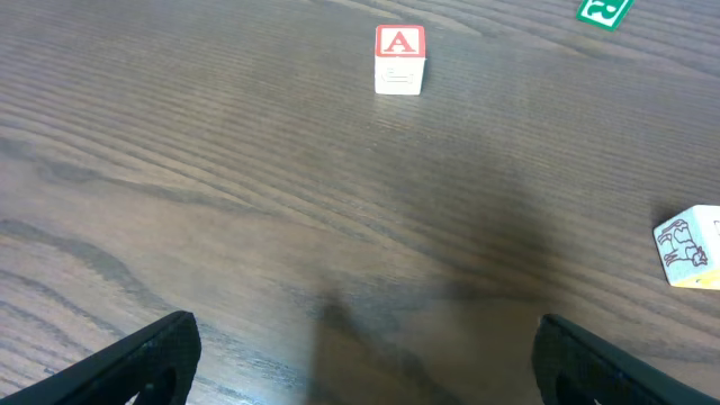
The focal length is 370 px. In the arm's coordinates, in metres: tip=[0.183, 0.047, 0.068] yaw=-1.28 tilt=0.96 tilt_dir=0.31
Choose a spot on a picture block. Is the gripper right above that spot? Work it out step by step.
Picture block: pixel (687, 248)
Where the gripper would land: (362, 363)
Error right in the image ≈ 0.151 m
Error up in the image ≈ 0.048 m
Image right, in the arm's axes = (cos(yaw), sin(yaw)) = (cos(-1.28), sin(-1.28)) = (0.287, -0.958)
Image up, in the arm's axes = (-sin(yaw), cos(yaw)) = (0.958, 0.287)
Move = error right * image right + error up * image up = 0.151 * (0.287, -0.958) + 0.048 * (0.958, 0.287) = (0.089, -0.131) m
Goal = tip + move = (0.183, 0.047) + (0.089, -0.131) = (0.272, -0.084) m
Length of the move = sqrt(0.089^2 + (-0.131)^2) = 0.158 m
Lined up (within 0.02 m)? 0.158 >= 0.02, so no
